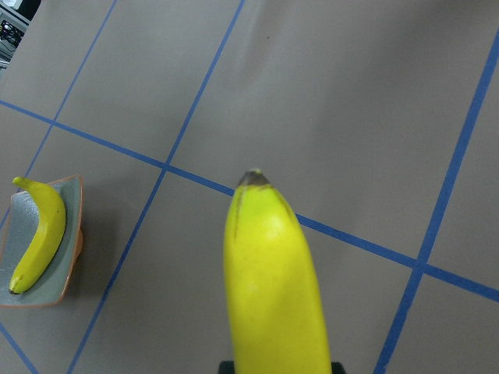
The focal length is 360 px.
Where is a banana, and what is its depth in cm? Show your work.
Pixel: (274, 304)
Edges: (225, 280), (313, 268)
Size in the image = √((313 - 225)² + (280 - 268)²) = 89 px
Actual size ≈ 3.4 cm
Distance from the camera = focal length × actual size / size in the image = 360 × 3.4 / 89 = 13.8 cm
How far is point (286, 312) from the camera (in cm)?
12.5
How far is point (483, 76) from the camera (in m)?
0.390
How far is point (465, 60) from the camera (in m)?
0.405
